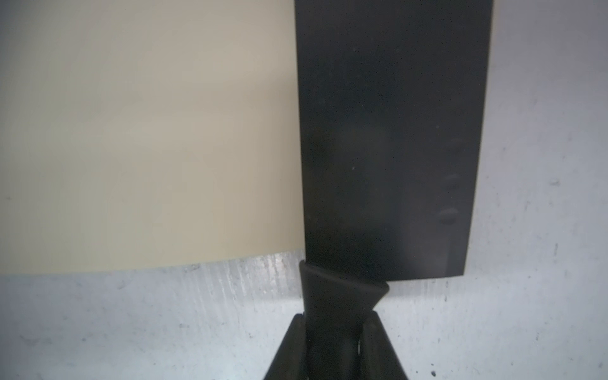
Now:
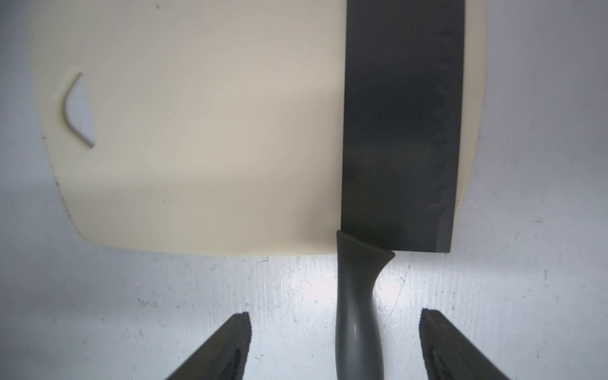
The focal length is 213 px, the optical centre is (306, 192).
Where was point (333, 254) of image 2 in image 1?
[291, 252]
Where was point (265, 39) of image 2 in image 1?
out of view
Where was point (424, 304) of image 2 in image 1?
[410, 303]
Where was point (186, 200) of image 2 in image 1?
[54, 193]
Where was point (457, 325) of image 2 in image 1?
[449, 318]
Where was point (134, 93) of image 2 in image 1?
out of view
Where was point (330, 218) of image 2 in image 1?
[281, 202]
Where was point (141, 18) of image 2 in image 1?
out of view
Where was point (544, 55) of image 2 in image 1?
out of view
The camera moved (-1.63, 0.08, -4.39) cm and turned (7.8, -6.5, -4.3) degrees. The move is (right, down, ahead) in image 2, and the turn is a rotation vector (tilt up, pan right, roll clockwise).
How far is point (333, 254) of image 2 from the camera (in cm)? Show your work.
Match in image 1: (291, 252)
Lens distortion: small
With the camera's turn undone = (291, 252) rotated by (-7.8, 6.5, 4.3) degrees = (309, 284)
Parallax in y = 284 - 254 = 30 px
Pixels from centre = 284 - 192 = 92 px
Depth = (focal length · move down - pixels from centre · move ahead) / parallax = (213 · 0.08 - 92 · (-4.39)) / 30 = (17.04 - (-403.88)) / 30 = 420.92 / 30 = 14.0 cm
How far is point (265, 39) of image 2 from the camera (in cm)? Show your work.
Match in image 1: out of view, so can't triangulate
Depth by eye ≈ 12.9 cm
